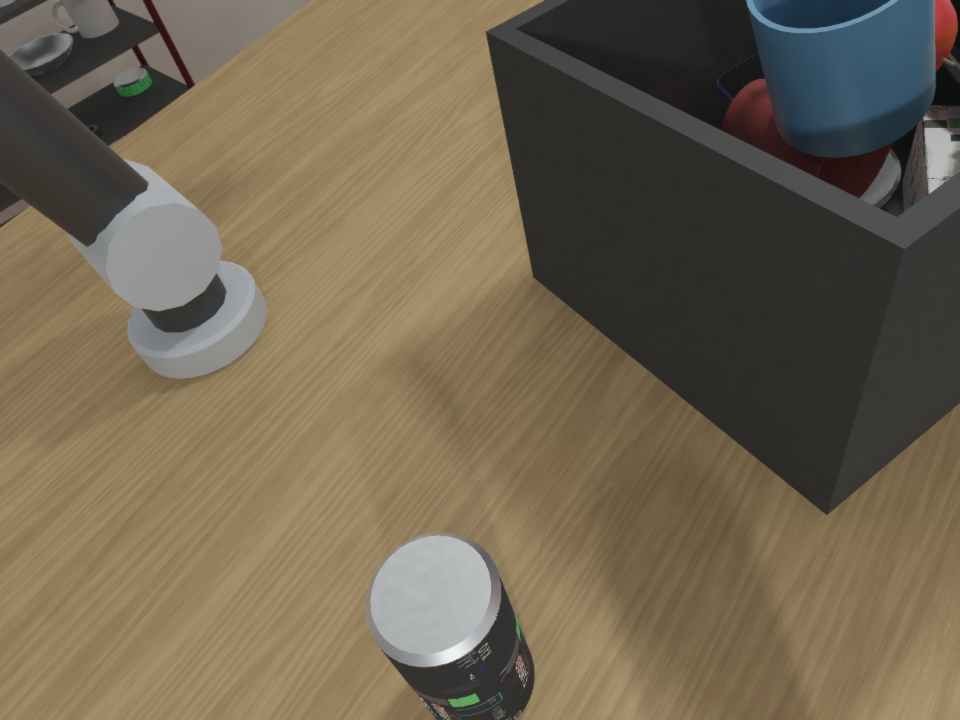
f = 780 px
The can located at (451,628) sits 350 millimetres from the camera.
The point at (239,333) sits 655 millimetres from the camera.
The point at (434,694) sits 377 millimetres from the camera.
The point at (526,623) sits 470 millimetres from the camera.
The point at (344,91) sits 931 millimetres from the camera.
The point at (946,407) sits 496 millimetres from the camera.
